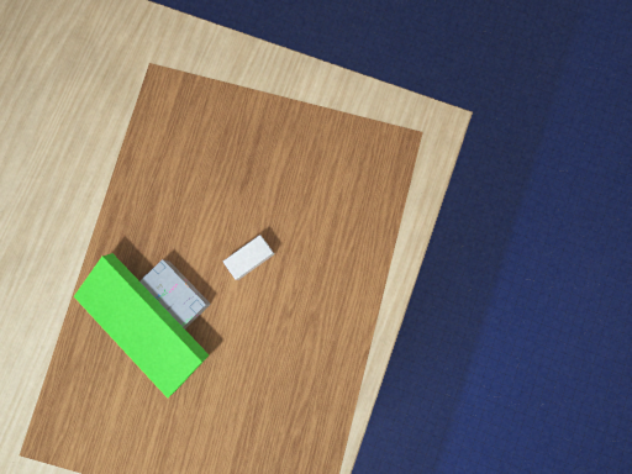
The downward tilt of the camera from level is 83 degrees.
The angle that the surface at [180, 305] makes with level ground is 0 degrees.
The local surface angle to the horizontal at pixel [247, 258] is 0 degrees.
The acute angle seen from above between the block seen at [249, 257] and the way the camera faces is 54 degrees.
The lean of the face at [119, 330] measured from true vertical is 65 degrees.
